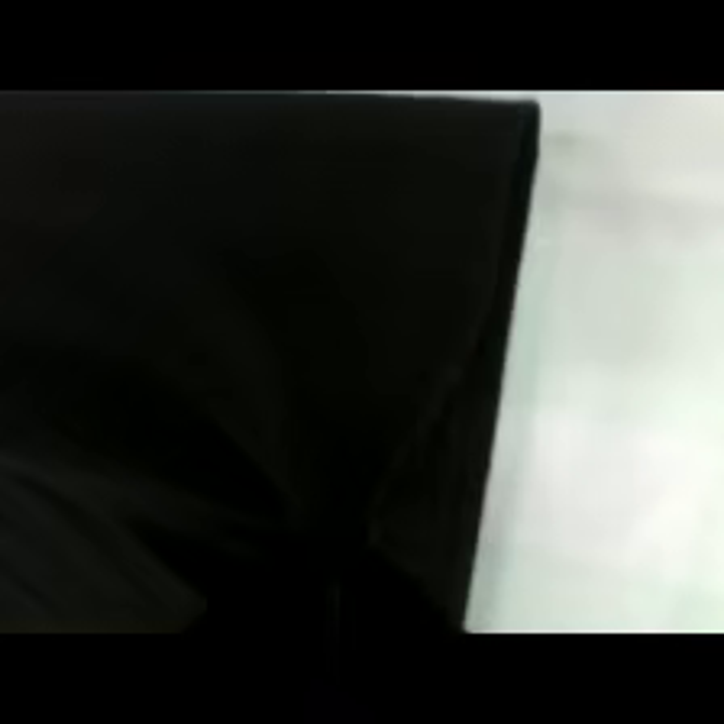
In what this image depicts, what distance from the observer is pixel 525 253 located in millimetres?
169

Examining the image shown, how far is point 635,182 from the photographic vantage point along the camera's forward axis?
152 mm

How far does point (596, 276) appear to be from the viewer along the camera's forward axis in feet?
0.54

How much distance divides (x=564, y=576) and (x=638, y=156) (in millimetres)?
111

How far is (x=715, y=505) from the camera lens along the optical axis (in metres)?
0.17

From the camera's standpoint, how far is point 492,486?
20.0cm

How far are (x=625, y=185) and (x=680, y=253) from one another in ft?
0.06

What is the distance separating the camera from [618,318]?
166 mm

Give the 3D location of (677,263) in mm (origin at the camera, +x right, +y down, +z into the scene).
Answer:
(76, -29, 155)

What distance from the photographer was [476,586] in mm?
218

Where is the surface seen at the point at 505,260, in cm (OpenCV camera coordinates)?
(4.4, -3.3, 17.2)

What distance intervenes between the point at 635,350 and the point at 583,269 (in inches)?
0.86

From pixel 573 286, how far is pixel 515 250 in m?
0.01

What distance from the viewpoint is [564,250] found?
165 millimetres

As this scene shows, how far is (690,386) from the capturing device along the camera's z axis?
0.16 metres

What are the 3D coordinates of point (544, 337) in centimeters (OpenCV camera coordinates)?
(5.4, -1.5, 17.5)

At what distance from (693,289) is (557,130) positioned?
4.4cm
